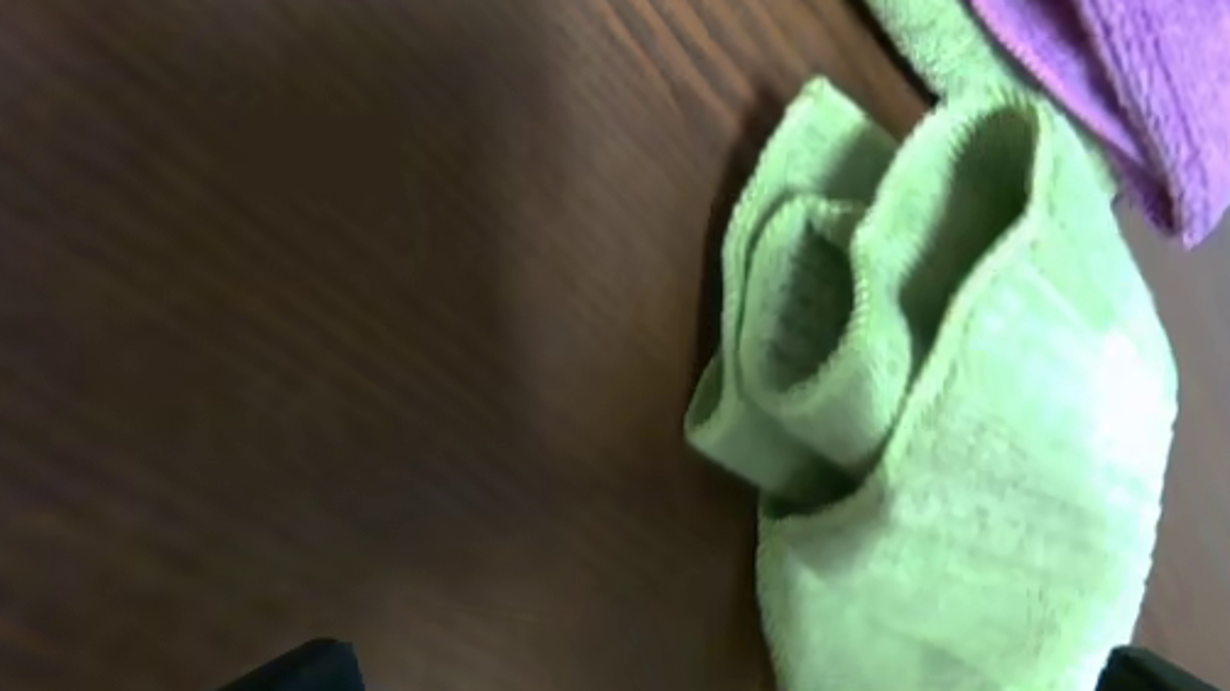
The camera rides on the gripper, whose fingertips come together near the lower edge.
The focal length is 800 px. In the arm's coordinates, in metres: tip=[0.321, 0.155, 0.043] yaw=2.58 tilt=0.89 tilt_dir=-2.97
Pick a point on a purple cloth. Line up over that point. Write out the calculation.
Purple cloth: pixel (1184, 47)
Spot straight below the gripper: (493, 616)
Offset right in the picture ≈ 0.142 m
Offset up in the picture ≈ 0.131 m
Picture right, in the arm's axes = (cos(yaw), sin(yaw)) = (cos(2.58), sin(2.58)) = (-0.846, 0.533)
Picture up, in the arm's axes = (-sin(yaw), cos(yaw)) = (-0.533, -0.846)
Move = offset right × picture right + offset up × picture up = 0.142 × (-0.846, 0.533) + 0.131 × (-0.533, -0.846) = (-0.190, -0.035) m
Target = tip + move = (0.321, 0.155) + (-0.190, -0.035) = (0.131, 0.120) m
Distance to move = √((-0.190)² + (-0.035)²) = 0.193 m
Lined up to begin with (within 0.02 m)? 0.193 ≥ 0.02, so no
